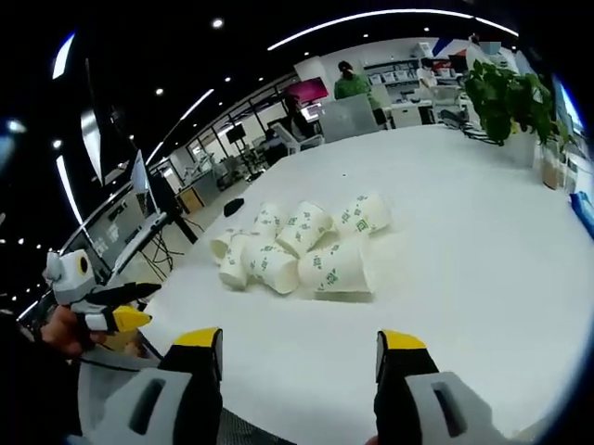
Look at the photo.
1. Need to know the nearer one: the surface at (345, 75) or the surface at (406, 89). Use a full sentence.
Comparing how far the surface at (345, 75) and the surface at (406, 89) are from the camera, the nearer is the surface at (345, 75).
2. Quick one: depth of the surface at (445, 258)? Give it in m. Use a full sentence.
In camera coordinates, the surface at (445, 258) has a depth of 0.21 metres.
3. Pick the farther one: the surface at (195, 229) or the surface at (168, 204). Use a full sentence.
Measured from the camera, the farther of the surface at (195, 229) and the surface at (168, 204) is the surface at (195, 229).
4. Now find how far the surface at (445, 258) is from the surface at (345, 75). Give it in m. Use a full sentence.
The Euclidean distance from the surface at (345, 75) to the surface at (445, 258) measures 2.33 metres.
